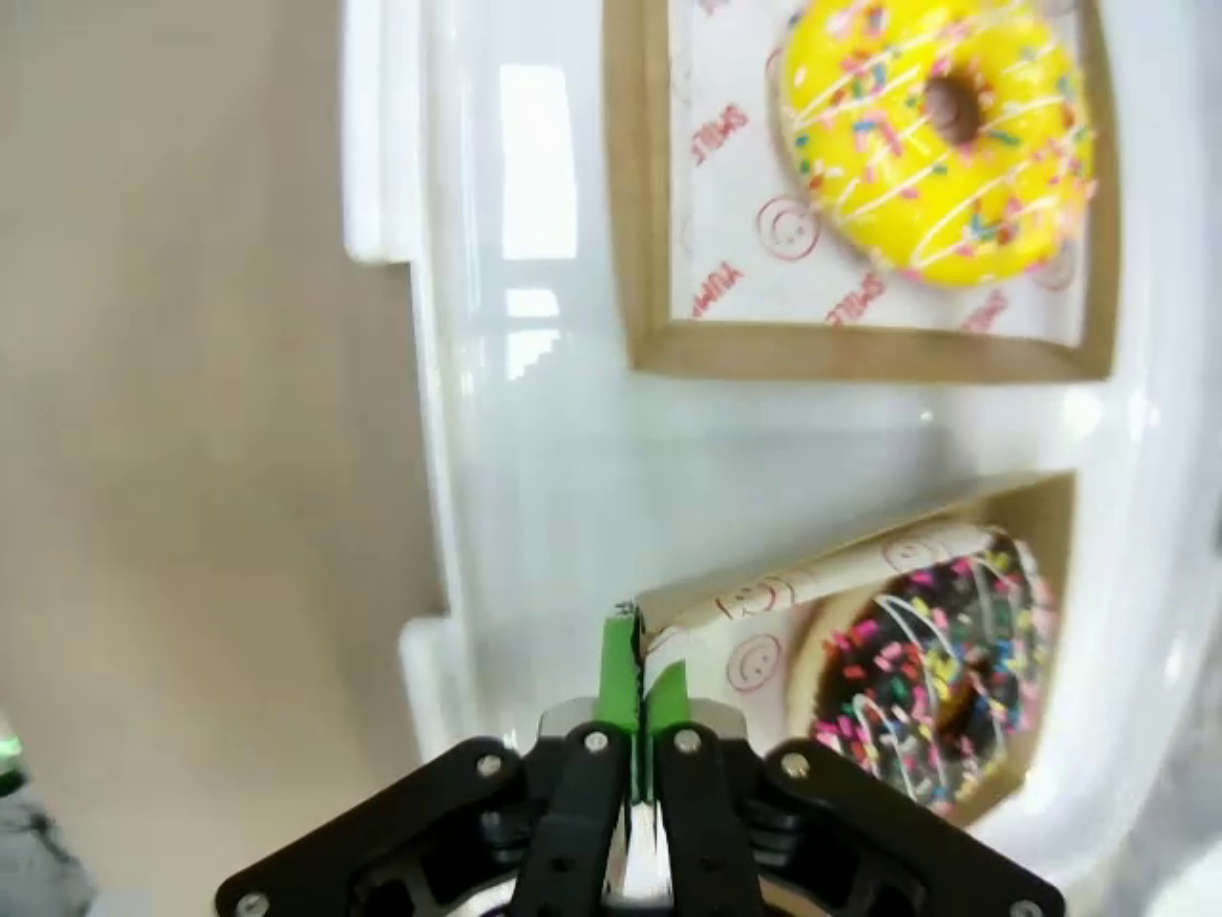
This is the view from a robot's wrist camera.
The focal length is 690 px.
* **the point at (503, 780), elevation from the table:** 0.116 meters
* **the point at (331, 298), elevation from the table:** 0.000 meters
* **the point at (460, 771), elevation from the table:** 0.114 meters
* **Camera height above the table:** 0.192 meters
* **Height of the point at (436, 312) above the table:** 0.017 meters
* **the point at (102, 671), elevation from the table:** 0.000 meters
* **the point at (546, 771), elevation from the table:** 0.111 meters
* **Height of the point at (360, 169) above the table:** 0.027 meters
